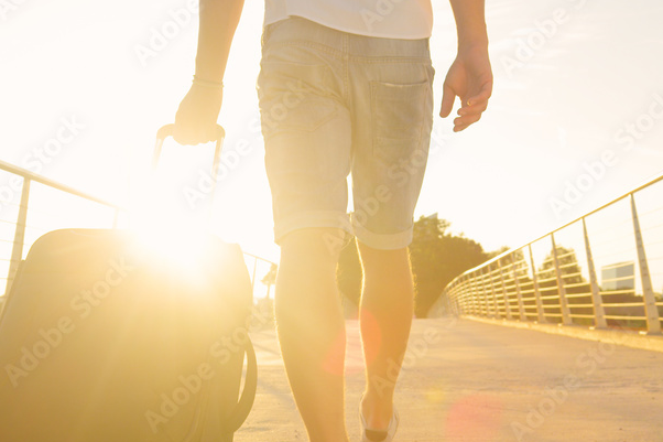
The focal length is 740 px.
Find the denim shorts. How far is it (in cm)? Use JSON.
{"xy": [344, 130], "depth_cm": 152.0}
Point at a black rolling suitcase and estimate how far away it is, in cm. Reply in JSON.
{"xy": [109, 398], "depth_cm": 115.5}
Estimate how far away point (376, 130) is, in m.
1.57
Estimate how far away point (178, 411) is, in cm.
114.9
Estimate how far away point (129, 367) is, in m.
1.18
